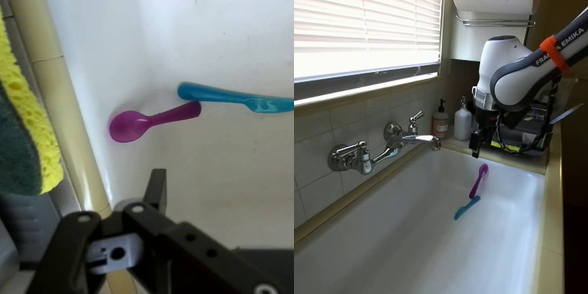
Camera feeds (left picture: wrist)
Does point (223, 32) lie beyond 20 centimeters of the camera? (Y/N) Y
Tell me the distance from the viewpoint to point (168, 82). Estimated at 41.1 centimeters.
what is the distance from camera to the blue knife at (243, 97) minus the distance to point (92, 182) Close to 8.1 centimeters.
Determine whether point (192, 80) or point (32, 188) is closer to the camera. Looks like point (32, 188).
distance camera point (162, 165) I'd say 44.9 centimeters.
